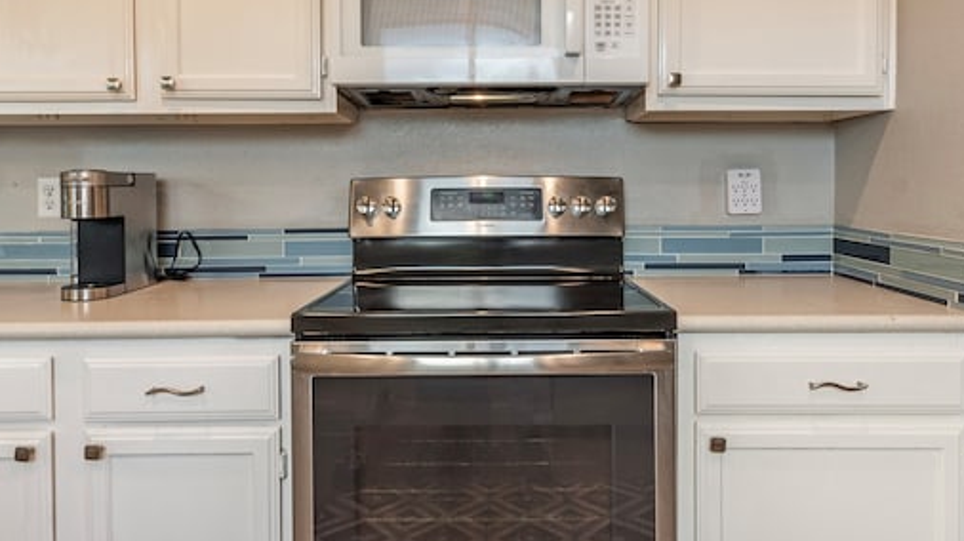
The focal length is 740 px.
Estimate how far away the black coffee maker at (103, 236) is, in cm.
172.6
